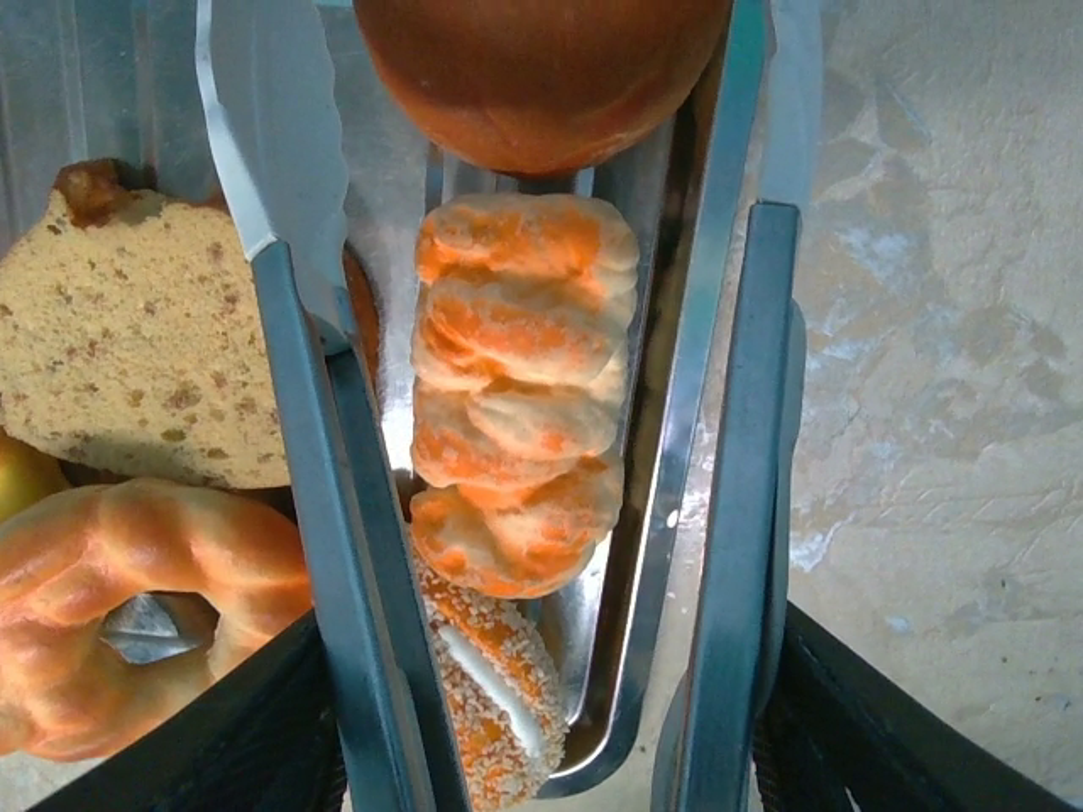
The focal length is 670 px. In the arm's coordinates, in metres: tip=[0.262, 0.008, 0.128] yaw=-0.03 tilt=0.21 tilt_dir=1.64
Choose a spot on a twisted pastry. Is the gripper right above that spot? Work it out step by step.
Twisted pastry: pixel (516, 389)
Spot straight below the gripper: (559, 446)
Offset right in the picture ≈ -0.010 m
Offset up in the picture ≈ 0.015 m
Picture right, in the arm's axes = (cos(yaw), sin(yaw)) = (cos(-0.03), sin(-0.03)) = (1.000, -0.030)
Picture up, in the arm's axes = (-sin(yaw), cos(yaw)) = (0.030, 1.000)
Move = offset right × picture right + offset up × picture up = -0.010 × (1.000, -0.030) + 0.015 × (0.030, 1.000) = (-0.010, 0.015) m
Goal = tip + move = (0.262, 0.008) + (-0.010, 0.015) = (0.252, 0.023) m
Distance to move = √((-0.010)² + 0.015²) = 0.018 m
Lined up (within 0.02 m)? 0.018 < 0.02, so yes
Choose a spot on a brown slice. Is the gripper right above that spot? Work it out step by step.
Brown slice: pixel (137, 347)
Spot straight below the gripper: (559, 446)
Offset right in the picture ≈ -0.121 m
Offset up in the picture ≈ 0.023 m
Picture right, in the arm's axes = (cos(yaw), sin(yaw)) = (cos(-0.03), sin(-0.03)) = (1.000, -0.030)
Picture up, in the arm's axes = (-sin(yaw), cos(yaw)) = (0.030, 1.000)
Move = offset right × picture right + offset up × picture up = -0.121 × (1.000, -0.030) + 0.023 × (0.030, 1.000) = (-0.120, 0.027) m
Goal = tip + move = (0.262, 0.008) + (-0.120, 0.027) = (0.142, 0.035) m
Distance to move = √((-0.120)² + 0.027²) = 0.123 m
Lined up (within 0.02 m)? 0.123 ≥ 0.02, so no
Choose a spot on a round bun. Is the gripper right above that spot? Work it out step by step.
Round bun: pixel (542, 70)
Spot straight below the gripper: (559, 446)
Offset right in the picture ≈ -0.003 m
Offset up in the picture ≈ 0.089 m
Picture right, in the arm's axes = (cos(yaw), sin(yaw)) = (cos(-0.03), sin(-0.03)) = (1.000, -0.030)
Picture up, in the arm's axes = (-sin(yaw), cos(yaw)) = (0.030, 1.000)
Move = offset right × picture right + offset up × picture up = -0.003 × (1.000, -0.030) + 0.089 × (0.030, 1.000) = (0.000, 0.089) m
Goal = tip + move = (0.262, 0.008) + (0.000, 0.089) = (0.262, 0.097) m
Distance to move = √(0.000² + 0.089²) = 0.089 m
Lined up (within 0.02 m)? 0.089 ≥ 0.02, so no
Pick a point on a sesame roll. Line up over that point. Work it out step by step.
Sesame roll: pixel (493, 679)
Spot straight below the gripper: (559, 446)
Offset right in the picture ≈ -0.020 m
Offset up in the picture ≈ -0.072 m
Picture right, in the arm's axes = (cos(yaw), sin(yaw)) = (cos(-0.03), sin(-0.03)) = (1.000, -0.030)
Picture up, in the arm's axes = (-sin(yaw), cos(yaw)) = (0.030, 1.000)
Move = offset right × picture right + offset up × picture up = -0.020 × (1.000, -0.030) + (-0.072) × (0.030, 1.000) = (-0.022, -0.071) m
Goal = tip + move = (0.262, 0.008) + (-0.022, -0.071) = (0.240, -0.063) m
Distance to move = √((-0.022)² + (-0.071)²) = 0.074 m
Lined up before moving (within 0.02 m)? 0.074 ≥ 0.02, so no
